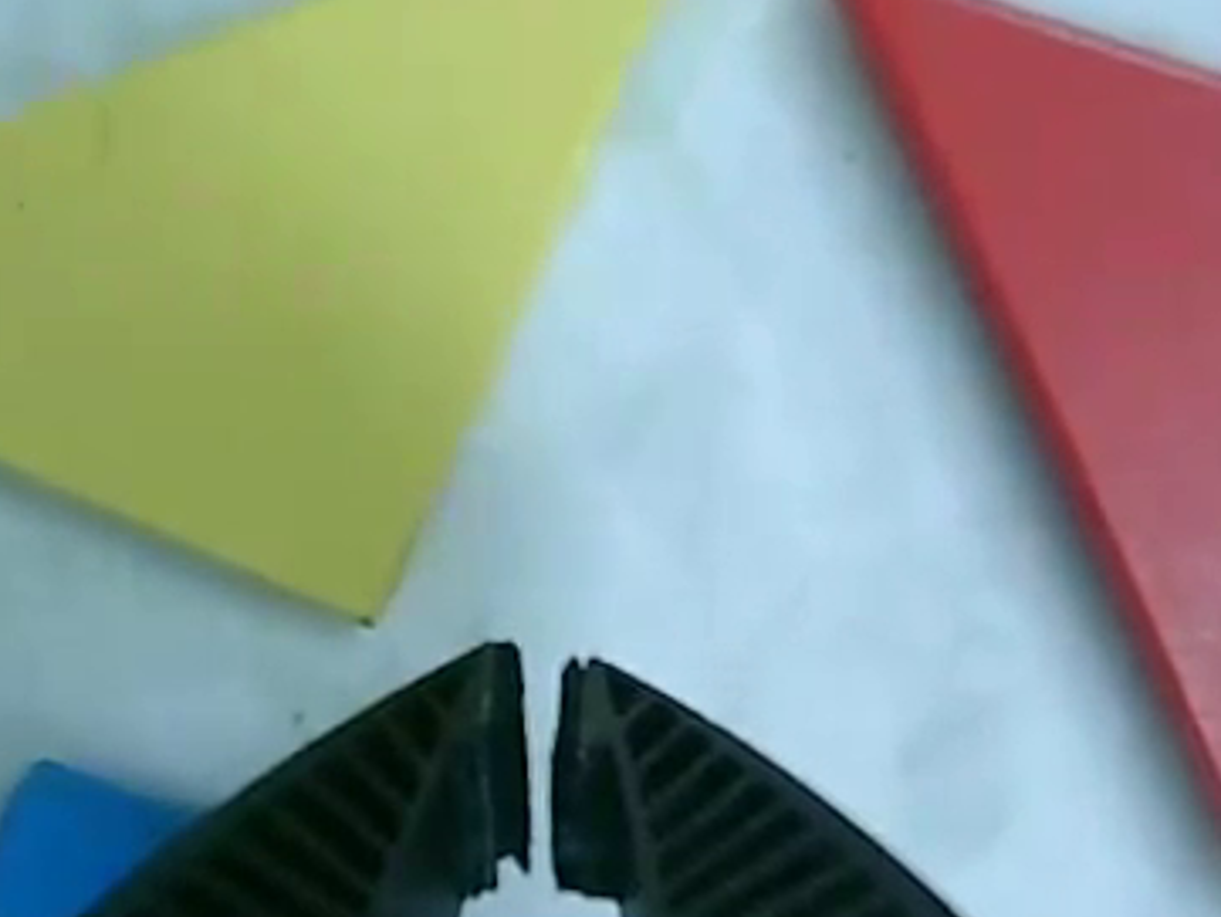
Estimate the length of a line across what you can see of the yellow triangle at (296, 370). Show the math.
Actual size ≈ 5.0 cm
Opposite edges: (169, 51), (388, 598)
Size in pixels = sqrt((388 - 169)^2 + (598 - 51)^2) = 589 px
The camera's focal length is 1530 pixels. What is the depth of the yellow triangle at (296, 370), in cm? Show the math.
Distance from the camera = focal length * actual size / size in pixels = 1530 * 5.0 / 589 = 13.0 cm
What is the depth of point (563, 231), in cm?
13.0
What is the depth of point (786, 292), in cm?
13.0
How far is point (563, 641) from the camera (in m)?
0.14
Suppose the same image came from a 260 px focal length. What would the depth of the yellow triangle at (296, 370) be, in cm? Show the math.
Distance from the camera = focal length * actual size / size in pixels = 260 * 5.0 / 589 = 2.2 cm
